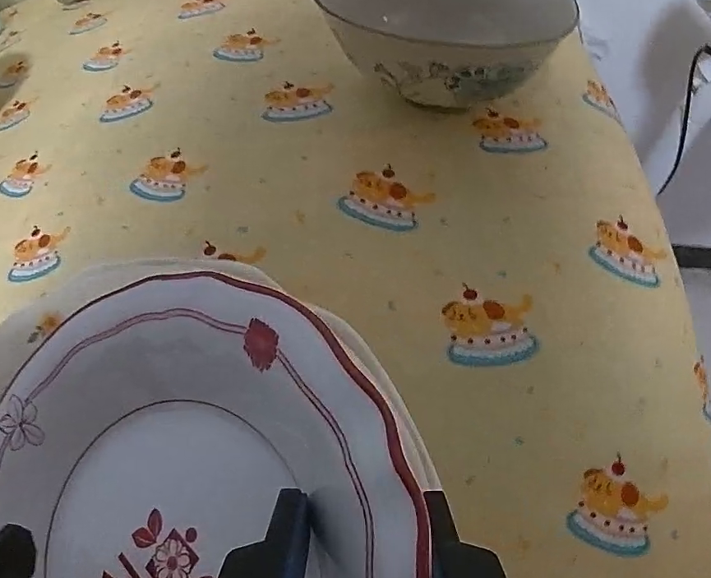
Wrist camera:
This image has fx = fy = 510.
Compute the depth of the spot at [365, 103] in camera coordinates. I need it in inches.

10.6 in.

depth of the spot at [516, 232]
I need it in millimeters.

222 mm.

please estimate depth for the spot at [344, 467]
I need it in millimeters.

103 mm.

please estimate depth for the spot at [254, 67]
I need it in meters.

0.295 m.

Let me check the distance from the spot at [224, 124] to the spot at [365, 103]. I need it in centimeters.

7.8 cm.

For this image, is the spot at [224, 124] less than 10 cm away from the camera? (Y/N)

N.

